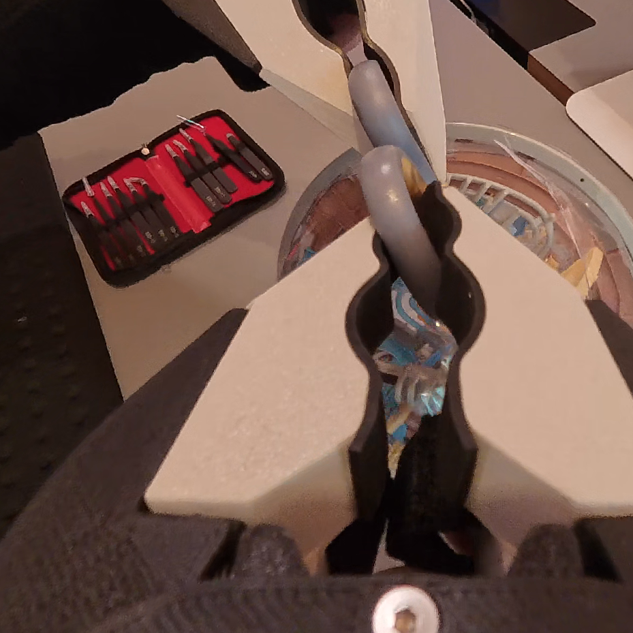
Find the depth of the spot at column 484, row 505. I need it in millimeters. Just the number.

73

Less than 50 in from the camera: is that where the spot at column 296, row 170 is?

Yes

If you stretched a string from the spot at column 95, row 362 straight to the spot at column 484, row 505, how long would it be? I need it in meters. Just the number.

0.434

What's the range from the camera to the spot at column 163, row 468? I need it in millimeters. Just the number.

74

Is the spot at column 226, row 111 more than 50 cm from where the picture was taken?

Yes

